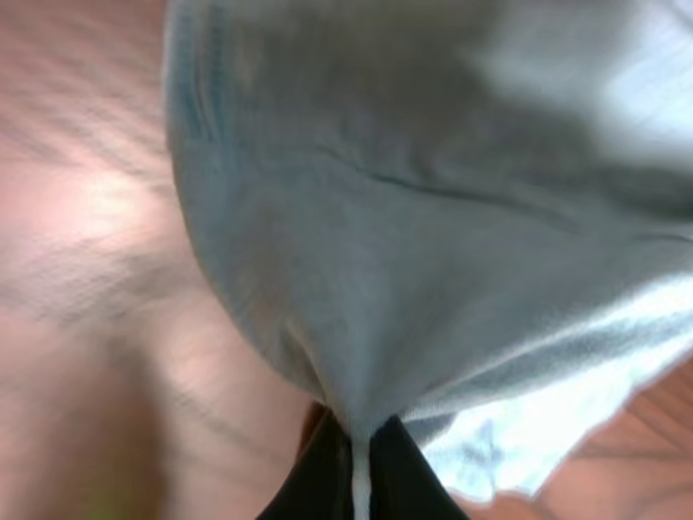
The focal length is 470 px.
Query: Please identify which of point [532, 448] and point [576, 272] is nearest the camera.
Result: Should be point [576, 272].
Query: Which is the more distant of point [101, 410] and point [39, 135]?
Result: Probably point [101, 410].
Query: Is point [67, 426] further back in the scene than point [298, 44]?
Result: yes
